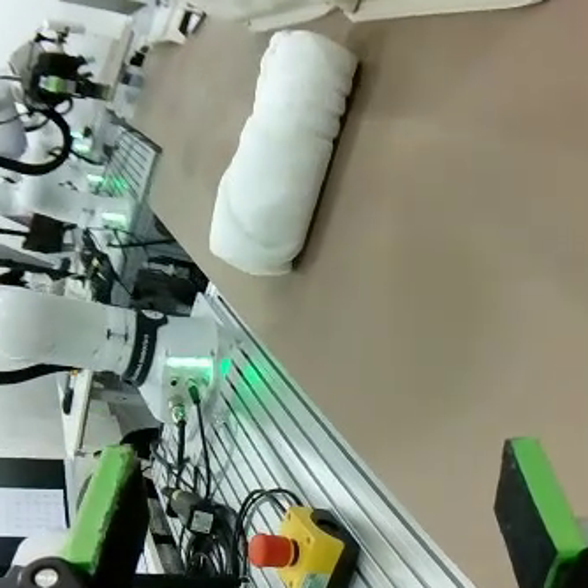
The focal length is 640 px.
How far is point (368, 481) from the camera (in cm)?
65.6
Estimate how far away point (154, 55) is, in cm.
265.3
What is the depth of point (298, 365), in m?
0.528
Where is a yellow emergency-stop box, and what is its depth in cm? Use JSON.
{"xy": [298, 537], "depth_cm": 64.0}
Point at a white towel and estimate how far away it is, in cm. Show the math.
Location: (284, 148)
Endpoints: (243, 269), (321, 34)
Apparent span = sqrt((321 - 243)^2 + (269 - 34)^2) = 248 px
True span: about 21.0 cm
Distance from the camera = focal length * true span / apparent span = 640 * 21.0 / 248 = 54.2 cm
